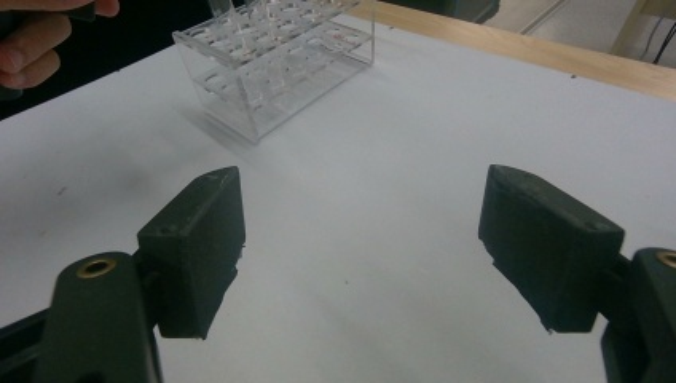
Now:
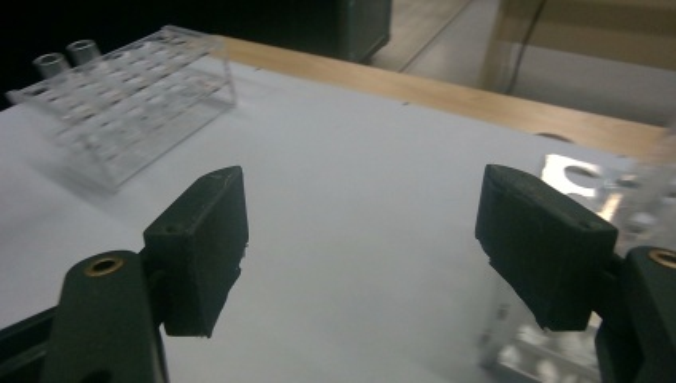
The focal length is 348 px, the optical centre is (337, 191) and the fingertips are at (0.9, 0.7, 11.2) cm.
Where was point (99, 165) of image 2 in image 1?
[243, 114]
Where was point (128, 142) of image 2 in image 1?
[272, 93]
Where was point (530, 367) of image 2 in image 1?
out of view
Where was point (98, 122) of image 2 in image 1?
[246, 69]
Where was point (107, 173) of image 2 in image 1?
[250, 123]
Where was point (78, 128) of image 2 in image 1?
[227, 74]
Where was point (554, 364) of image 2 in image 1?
out of view
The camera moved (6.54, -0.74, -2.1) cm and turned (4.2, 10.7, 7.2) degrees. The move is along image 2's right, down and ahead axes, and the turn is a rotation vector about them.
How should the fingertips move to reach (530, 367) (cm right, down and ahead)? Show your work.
In image 1: out of view, so can't triangulate
Estimated depth ≈ 16.7 cm
Right of the camera ≈ 9.3 cm
Down from the camera ≈ 8.6 cm
Offset = (right, down, depth) − fingertips = (9.3, 8.6, 16.7) − (0.9, 0.7, 11.2) = (8.4, 7.9, 5.5) cm
Between the fingers? no
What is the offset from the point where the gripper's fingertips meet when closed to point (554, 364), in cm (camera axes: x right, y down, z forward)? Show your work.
In image 1: out of view, so can't triangulate
Estimated depth ≈ 15.6 cm
Right of the camera ≈ 9.8 cm
Down from the camera ≈ 7.9 cm
Offset = (right, down, depth) − fingertips = (9.8, 7.9, 15.6) − (0.9, 0.7, 11.2) = (8.9, 7.2, 4.4) cm
Between the fingers? no
